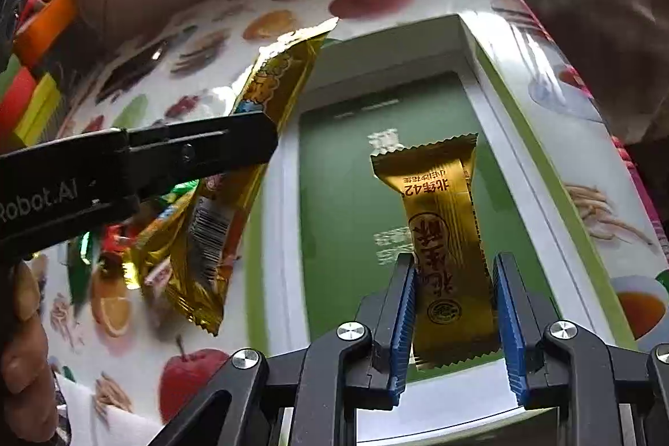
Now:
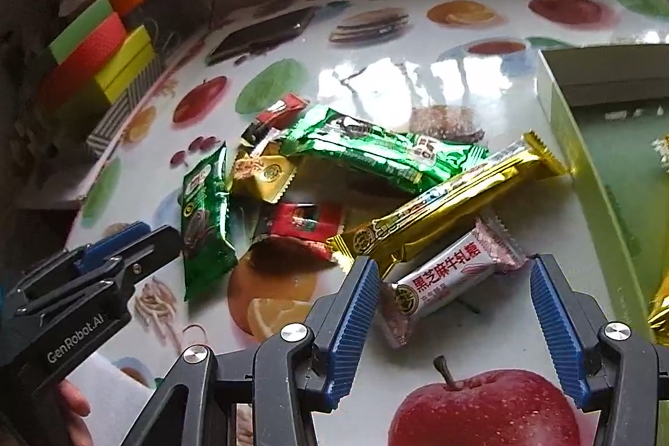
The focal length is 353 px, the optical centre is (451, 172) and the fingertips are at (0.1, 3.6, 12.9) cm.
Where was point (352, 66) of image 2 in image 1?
[179, 96]
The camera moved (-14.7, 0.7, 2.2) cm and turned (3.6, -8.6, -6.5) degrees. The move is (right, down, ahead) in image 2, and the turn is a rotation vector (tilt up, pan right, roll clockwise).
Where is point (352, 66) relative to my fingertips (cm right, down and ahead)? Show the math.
In image 1: (179, 96)
Lens distortion: too large to triangulate
Estimated depth ≈ 31.4 cm
Right of the camera ≈ -9.4 cm
Down from the camera ≈ -10.0 cm
From the fingertips = (right, down, depth) − fingertips = (-9.4, -10.0, 31.4) − (0.1, 3.6, 12.9) = (-9.5, -13.6, 18.5) cm
Between the fingers? no
